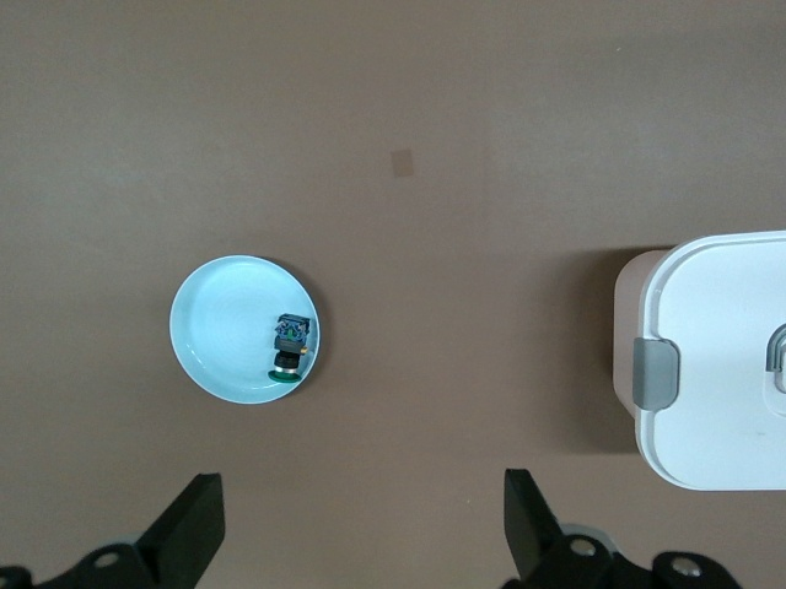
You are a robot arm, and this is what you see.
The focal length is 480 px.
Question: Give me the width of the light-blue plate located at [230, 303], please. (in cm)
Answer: 18.3 cm

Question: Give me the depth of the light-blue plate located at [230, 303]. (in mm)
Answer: 586 mm

